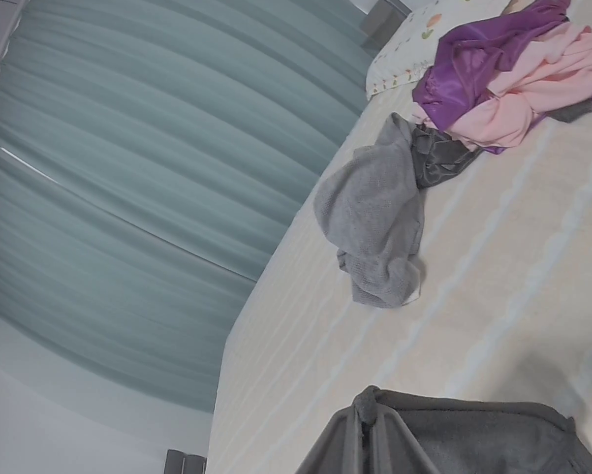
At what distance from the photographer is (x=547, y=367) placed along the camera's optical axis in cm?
10.1

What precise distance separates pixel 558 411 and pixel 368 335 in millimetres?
236

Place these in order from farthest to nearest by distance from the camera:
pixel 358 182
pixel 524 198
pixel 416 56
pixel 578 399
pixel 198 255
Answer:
pixel 198 255 > pixel 416 56 > pixel 358 182 > pixel 524 198 > pixel 578 399

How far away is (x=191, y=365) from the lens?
1.930 metres

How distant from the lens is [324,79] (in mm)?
1309

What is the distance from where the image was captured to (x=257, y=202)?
1.529 metres

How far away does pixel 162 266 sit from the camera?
1.628 meters

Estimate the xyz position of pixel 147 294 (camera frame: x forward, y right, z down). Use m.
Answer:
(1.683, -1.046, 0.358)

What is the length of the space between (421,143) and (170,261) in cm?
164.6

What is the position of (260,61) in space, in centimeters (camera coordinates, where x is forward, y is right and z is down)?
(125.9, -22.6, -92.1)

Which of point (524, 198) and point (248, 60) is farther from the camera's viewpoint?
point (248, 60)

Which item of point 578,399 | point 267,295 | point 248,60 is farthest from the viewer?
point 248,60

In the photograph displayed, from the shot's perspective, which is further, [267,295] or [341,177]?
[267,295]

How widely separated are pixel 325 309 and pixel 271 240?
3.868ft

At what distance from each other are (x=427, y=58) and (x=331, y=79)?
0.906m

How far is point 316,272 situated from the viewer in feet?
1.941

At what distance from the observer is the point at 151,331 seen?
1778 mm

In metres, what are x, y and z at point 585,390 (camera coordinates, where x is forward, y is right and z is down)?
(0.070, 0.169, 0.087)

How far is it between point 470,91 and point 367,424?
34.1cm

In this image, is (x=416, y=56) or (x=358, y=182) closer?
(x=358, y=182)

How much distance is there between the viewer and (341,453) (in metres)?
0.054

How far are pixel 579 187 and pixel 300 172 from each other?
4.586ft

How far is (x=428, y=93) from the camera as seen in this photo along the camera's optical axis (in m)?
0.297
